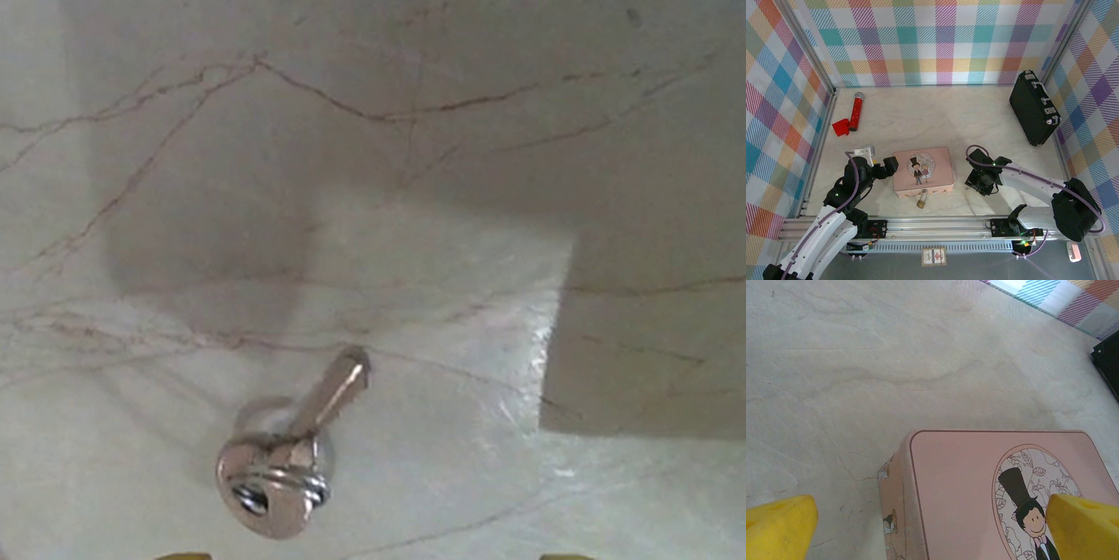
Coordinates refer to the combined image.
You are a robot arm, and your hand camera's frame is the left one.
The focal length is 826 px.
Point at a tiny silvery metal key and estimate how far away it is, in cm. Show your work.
Pixel: (298, 441)
Endpoints: (240, 417), (331, 449)
Size in the image = sqrt((331 - 240)^2 + (449 - 417)^2) = 96 px
True size ≈ 1.4 cm
Distance = focal length * true size / size in the image = 826 * 1.4 / 96 = 12.0 cm
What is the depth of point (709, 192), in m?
0.09
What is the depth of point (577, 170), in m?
0.09
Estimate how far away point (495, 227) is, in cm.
9.5
